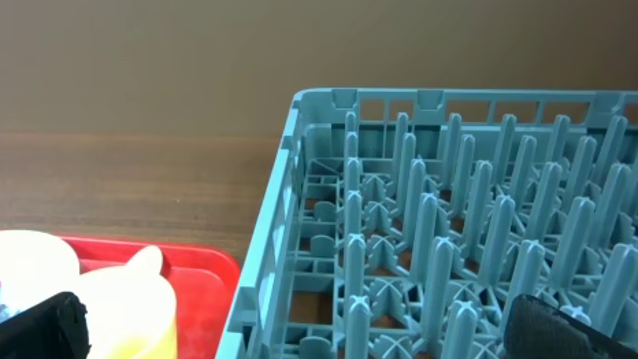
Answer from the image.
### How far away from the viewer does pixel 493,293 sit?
33.8cm.

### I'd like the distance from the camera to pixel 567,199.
42.7cm.

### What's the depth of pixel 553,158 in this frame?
47.4cm.

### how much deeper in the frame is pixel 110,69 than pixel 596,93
10.9cm.

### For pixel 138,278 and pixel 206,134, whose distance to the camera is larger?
Pixel 206,134.

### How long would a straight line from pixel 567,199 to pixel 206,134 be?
45.4cm.

